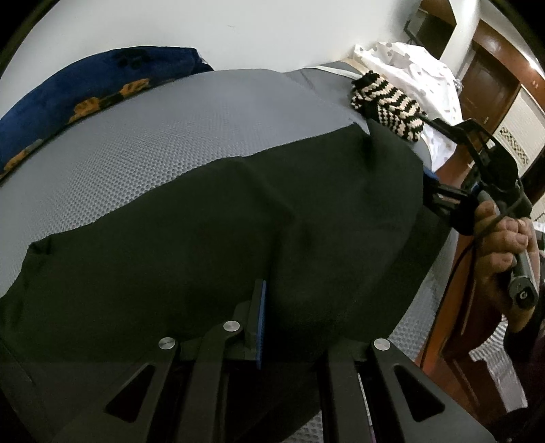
Of the spot at pixel x=225, y=139 and the spot at pixel x=240, y=246, which is a longer way from the camera? Answer: spot at pixel x=225, y=139
Which is closer to where the photo was taken from, the spot at pixel x=415, y=335 or the spot at pixel x=439, y=259? Answer: spot at pixel x=415, y=335
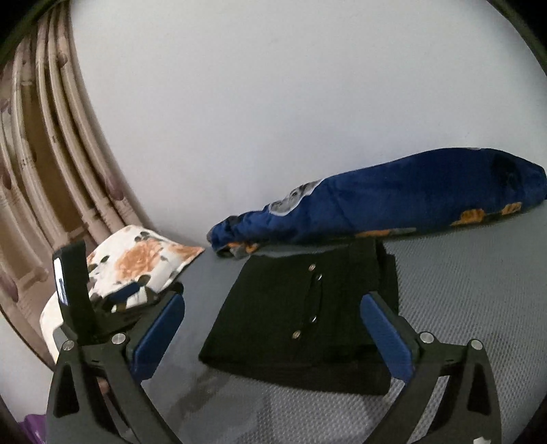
Of the spot at pixel x=441, y=184 and the spot at pixel x=135, y=121, which is a longer way from the camera? Answer: spot at pixel x=135, y=121
Which is closer to where the photo was taken from, the spot at pixel x=253, y=304 or the spot at pixel x=358, y=140? Answer: spot at pixel x=253, y=304
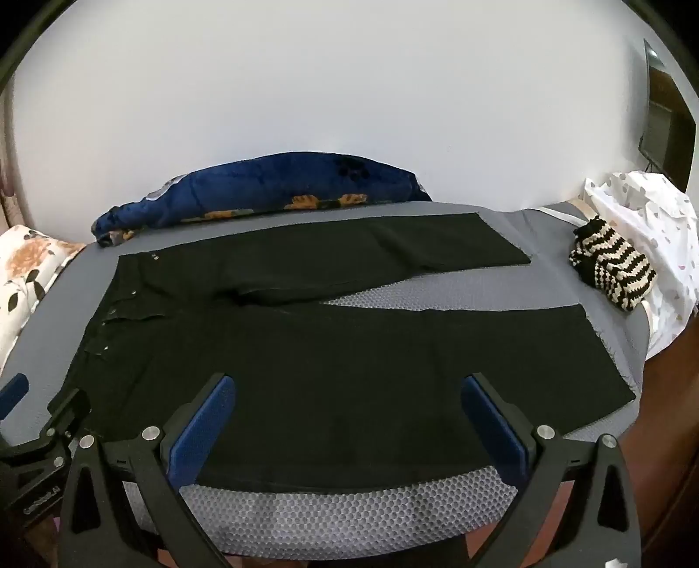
Of the spot at pixel x=486, y=122 and the spot at pixel x=458, y=319, which is a longer way from the camera? Answer: spot at pixel x=486, y=122
Which is closer to where the photo was taken from, the spot at pixel x=521, y=138 or the spot at pixel x=340, y=520? Answer: spot at pixel x=340, y=520
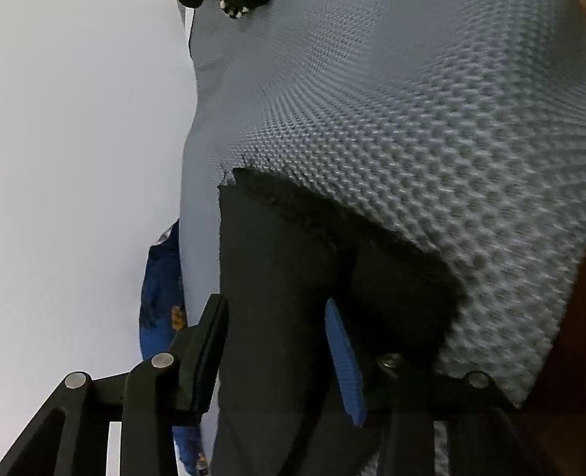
Of the spot at pixel x=460, y=91 and the spot at pixel x=76, y=62, which is a longer way from the camera? Answer: spot at pixel x=76, y=62
Which is closer to where the photo was taken from, the spot at pixel x=258, y=200 or the spot at pixel x=128, y=95? Answer: spot at pixel x=258, y=200
